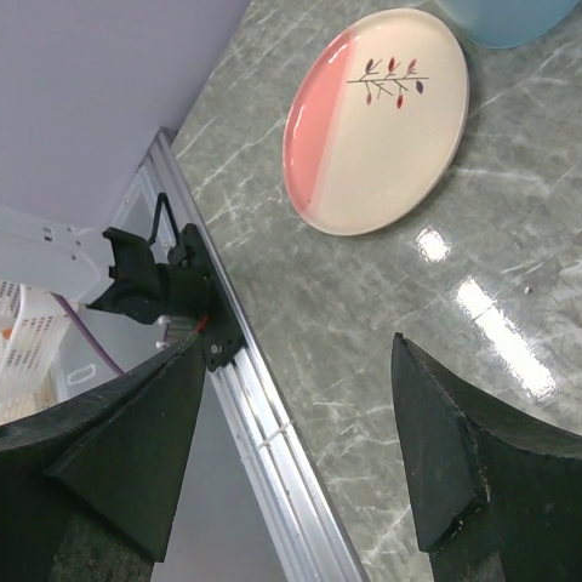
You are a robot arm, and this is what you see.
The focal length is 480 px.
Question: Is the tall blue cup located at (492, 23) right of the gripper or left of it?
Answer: Compared with the jaws, the tall blue cup located at (492, 23) is off to the right.

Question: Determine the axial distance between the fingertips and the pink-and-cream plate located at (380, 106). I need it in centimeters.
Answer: Only counting the approach direction, the pink-and-cream plate located at (380, 106) is forward of the fingertip plane by 32.5 cm.

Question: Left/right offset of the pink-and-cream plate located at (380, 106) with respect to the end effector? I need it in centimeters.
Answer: To be in line with the pink-and-cream plate located at (380, 106), the fingertips should slide 6.5 cm right.

